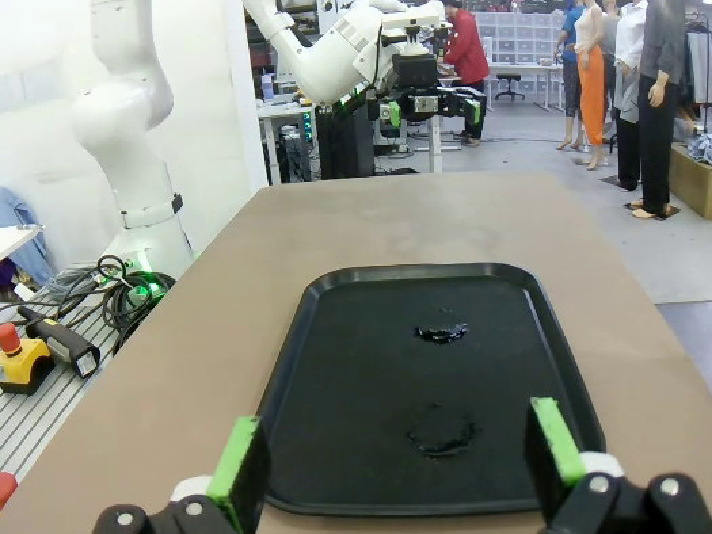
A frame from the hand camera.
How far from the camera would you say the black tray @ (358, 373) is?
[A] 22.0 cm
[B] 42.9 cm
B
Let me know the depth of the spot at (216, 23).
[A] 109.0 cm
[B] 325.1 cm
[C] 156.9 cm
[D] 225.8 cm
C
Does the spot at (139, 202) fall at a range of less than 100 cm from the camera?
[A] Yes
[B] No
A
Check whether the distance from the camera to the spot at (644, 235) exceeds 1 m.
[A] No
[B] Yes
B
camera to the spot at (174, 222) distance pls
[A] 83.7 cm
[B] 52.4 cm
A
